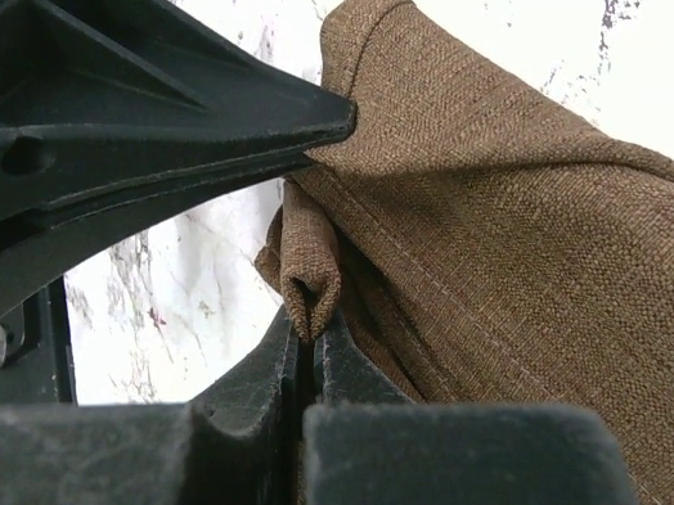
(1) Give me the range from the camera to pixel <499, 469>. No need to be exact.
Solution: Around 3 cm.
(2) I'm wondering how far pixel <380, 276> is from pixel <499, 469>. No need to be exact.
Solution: Around 13 cm.
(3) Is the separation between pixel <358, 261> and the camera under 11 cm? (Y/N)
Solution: N.
